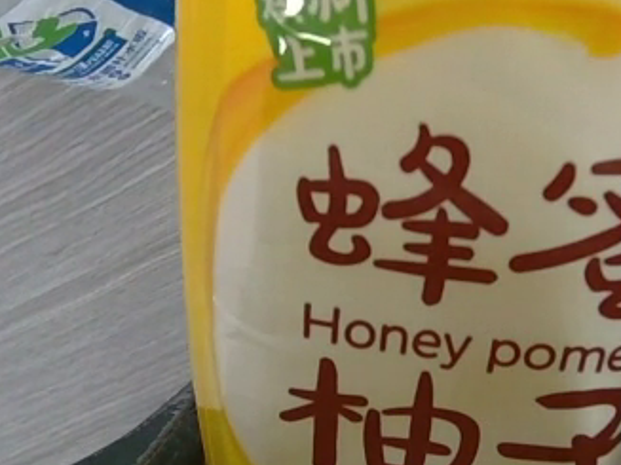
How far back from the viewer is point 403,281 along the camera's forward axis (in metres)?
0.072

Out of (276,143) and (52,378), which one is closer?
(276,143)

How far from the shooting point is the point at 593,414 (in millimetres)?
72

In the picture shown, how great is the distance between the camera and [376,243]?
71mm

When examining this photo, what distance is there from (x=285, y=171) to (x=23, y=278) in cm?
33.2

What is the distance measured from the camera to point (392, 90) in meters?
0.066

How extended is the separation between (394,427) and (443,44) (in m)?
0.039

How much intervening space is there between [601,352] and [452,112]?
28mm

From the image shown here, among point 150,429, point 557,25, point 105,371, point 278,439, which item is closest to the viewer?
point 557,25

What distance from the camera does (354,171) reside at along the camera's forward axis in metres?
0.070

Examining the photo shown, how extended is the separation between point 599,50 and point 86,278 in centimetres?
33.1

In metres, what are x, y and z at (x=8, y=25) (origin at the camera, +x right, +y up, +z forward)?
(-0.074, 0.051, 0.203)

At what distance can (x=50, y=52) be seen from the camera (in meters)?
0.224

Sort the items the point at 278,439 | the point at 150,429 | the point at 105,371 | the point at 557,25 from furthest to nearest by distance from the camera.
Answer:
the point at 105,371 → the point at 150,429 → the point at 278,439 → the point at 557,25

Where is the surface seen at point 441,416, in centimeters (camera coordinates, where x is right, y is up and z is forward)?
(1.4, -1.9, 7.5)

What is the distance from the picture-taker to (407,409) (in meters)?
0.076

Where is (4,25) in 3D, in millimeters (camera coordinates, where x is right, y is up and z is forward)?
(-75, 51, 203)

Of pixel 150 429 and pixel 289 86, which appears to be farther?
pixel 150 429

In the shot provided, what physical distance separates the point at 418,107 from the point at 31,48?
0.177m

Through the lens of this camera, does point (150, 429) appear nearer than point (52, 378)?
Yes

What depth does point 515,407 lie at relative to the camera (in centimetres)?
7.3

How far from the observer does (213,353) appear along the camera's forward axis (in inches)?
3.37

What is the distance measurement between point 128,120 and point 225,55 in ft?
0.962
